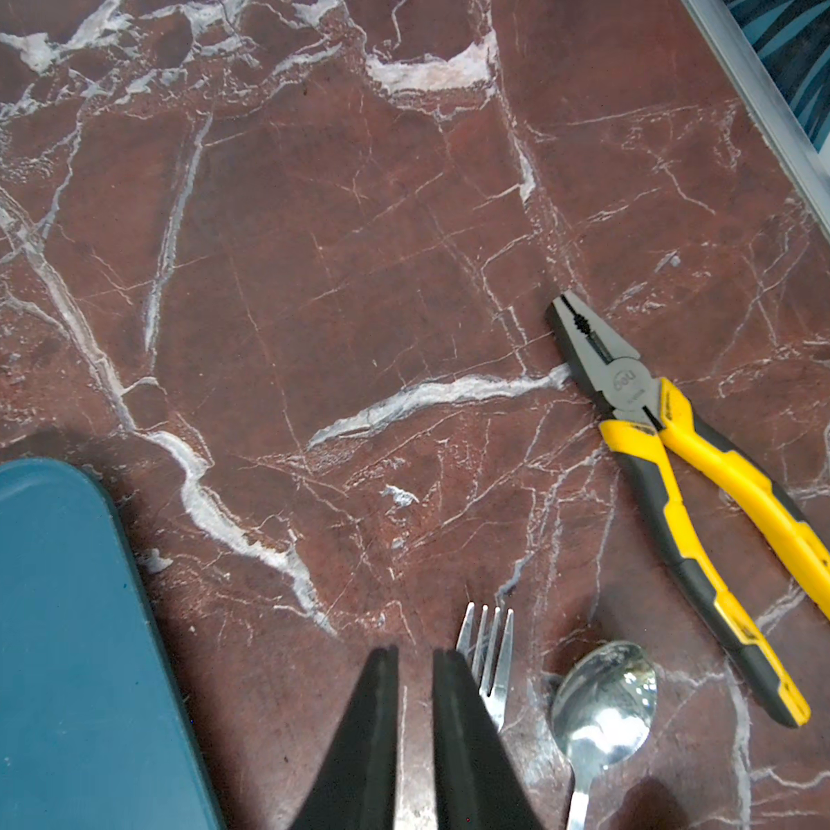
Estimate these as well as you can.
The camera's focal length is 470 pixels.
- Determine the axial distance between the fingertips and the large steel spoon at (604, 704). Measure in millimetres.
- 45 millimetres
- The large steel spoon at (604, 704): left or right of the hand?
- right
